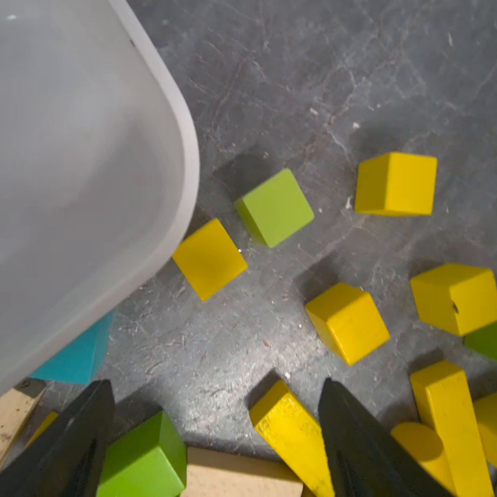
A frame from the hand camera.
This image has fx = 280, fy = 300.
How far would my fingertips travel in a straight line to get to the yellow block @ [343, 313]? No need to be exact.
0.09 meters
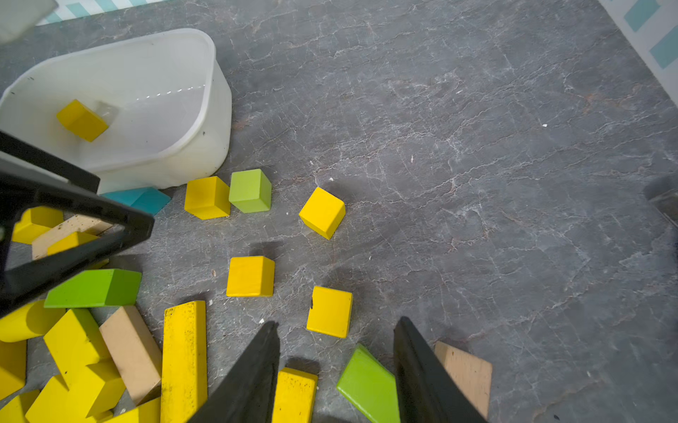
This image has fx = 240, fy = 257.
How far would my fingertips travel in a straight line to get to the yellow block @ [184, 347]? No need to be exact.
0.17 meters
